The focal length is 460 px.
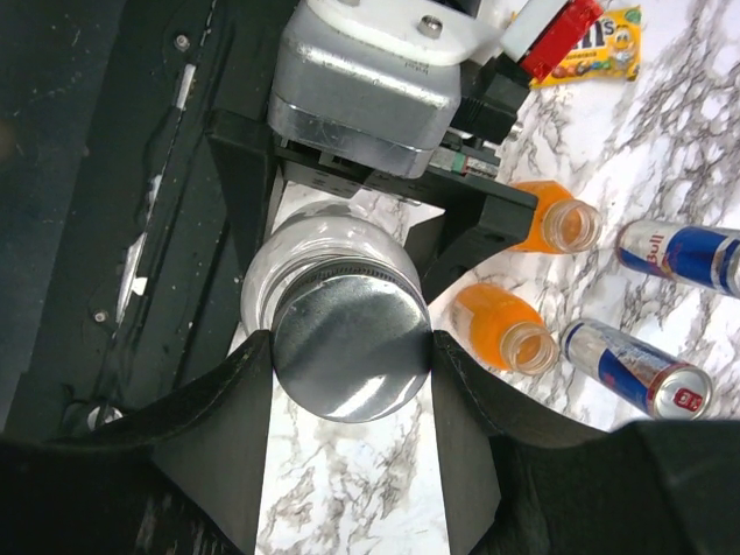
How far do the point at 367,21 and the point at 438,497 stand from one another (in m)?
0.494

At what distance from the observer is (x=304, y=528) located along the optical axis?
474 millimetres

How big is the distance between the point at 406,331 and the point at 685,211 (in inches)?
18.05

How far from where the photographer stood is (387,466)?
47.3cm

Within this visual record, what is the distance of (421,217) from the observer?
16.82 inches

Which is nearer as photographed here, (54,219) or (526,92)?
(526,92)

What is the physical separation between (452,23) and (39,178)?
0.393m

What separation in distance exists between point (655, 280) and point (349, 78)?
48.8 cm

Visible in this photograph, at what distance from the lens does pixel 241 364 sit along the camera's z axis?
0.364 feet

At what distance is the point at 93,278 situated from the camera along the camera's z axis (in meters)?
0.394

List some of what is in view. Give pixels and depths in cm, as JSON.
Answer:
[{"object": "flat silver lid", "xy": [350, 355], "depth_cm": 14.2}, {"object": "jar", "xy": [289, 261], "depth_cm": 15.8}]

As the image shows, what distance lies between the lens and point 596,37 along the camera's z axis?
39.1cm

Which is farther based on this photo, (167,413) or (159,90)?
(159,90)

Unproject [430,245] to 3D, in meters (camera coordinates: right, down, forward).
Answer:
(0.027, -0.014, 0.207)

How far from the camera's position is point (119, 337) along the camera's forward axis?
0.408m

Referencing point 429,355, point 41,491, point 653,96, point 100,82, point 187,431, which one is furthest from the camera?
point 653,96

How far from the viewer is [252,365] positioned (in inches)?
4.44

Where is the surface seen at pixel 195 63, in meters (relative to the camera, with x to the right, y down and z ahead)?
(-0.143, -0.175, 0.373)
